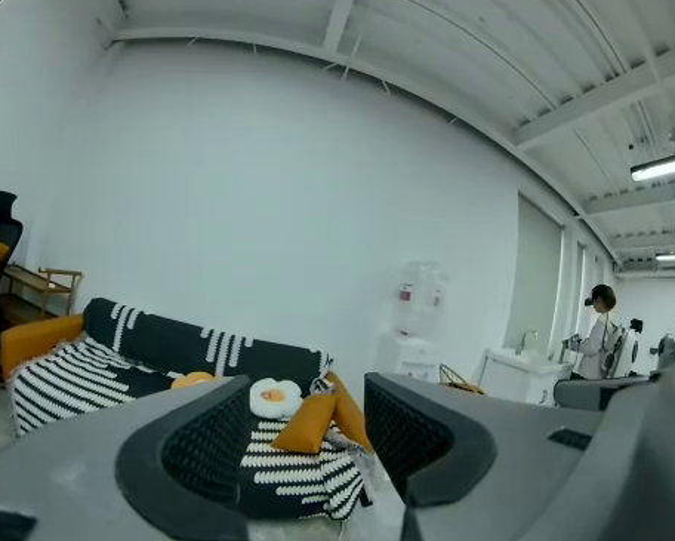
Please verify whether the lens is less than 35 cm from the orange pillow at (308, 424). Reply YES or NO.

NO

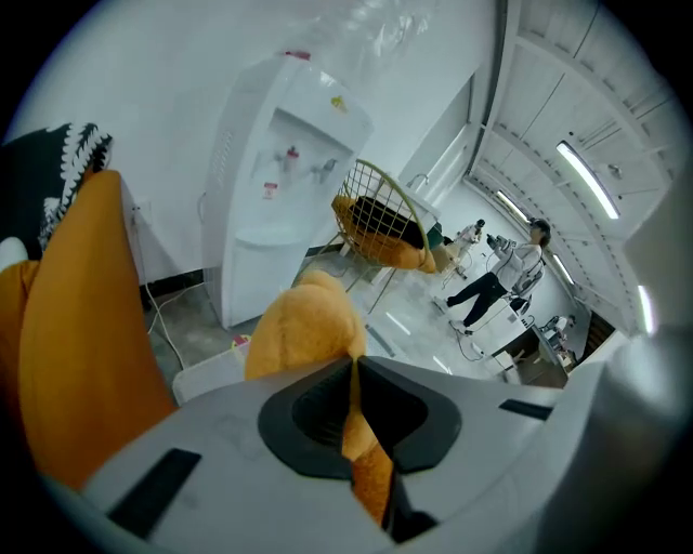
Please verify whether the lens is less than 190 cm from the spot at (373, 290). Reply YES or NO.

YES

